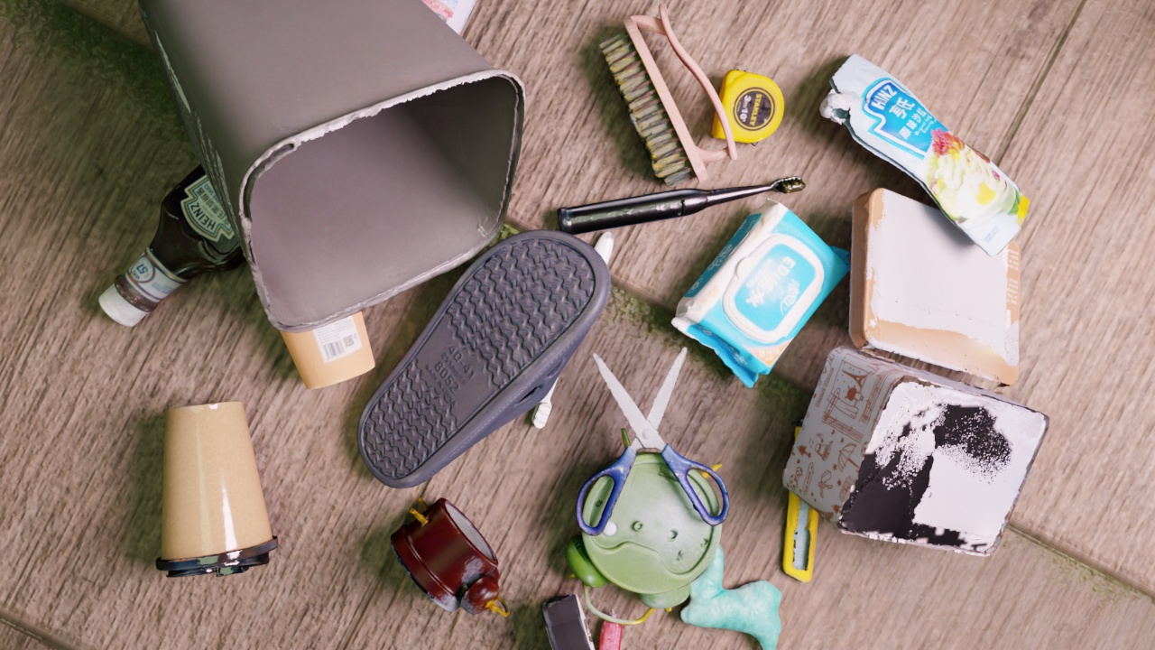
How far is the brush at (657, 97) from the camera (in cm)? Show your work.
Opposite edges: (635, 16), (706, 180)
Real size across the view: about 14.7 cm
Size in pixels = sqrt((706 - 635)^2 + (180 - 16)^2) = 179 px
Focal length: about 830 px
Depth = focal length * real size / size in pixels = 830 * 14.7 / 179 = 68.2 cm
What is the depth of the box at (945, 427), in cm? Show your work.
Opposite edges: (902, 196), (818, 509)
Real size across the view: about 25.9 cm
Size in pixels = sqrt((902 - 818)^2 + (509 - 196)^2) = 324 px
Depth = focal length * real size / size in pixels = 830 * 25.9 / 324 = 66.3 cm
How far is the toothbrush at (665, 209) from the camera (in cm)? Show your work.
Opposite edges: (558, 223), (804, 183)
Real size across the view: about 21.3 cm
Size in pixels = sqrt((804 - 558)^2 + (223 - 183)^2) = 249 px
Depth = focal length * real size / size in pixels = 830 * 21.3 / 249 = 71.0 cm
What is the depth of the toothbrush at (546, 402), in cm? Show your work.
Opposite edges: (609, 232), (536, 428)
Real size across the view: about 18.1 cm
Size in pixels = sqrt((609 - 536)^2 + (428 - 232)^2) = 209 px
Depth = focal length * real size / size in pixels = 830 * 18.1 / 209 = 71.9 cm
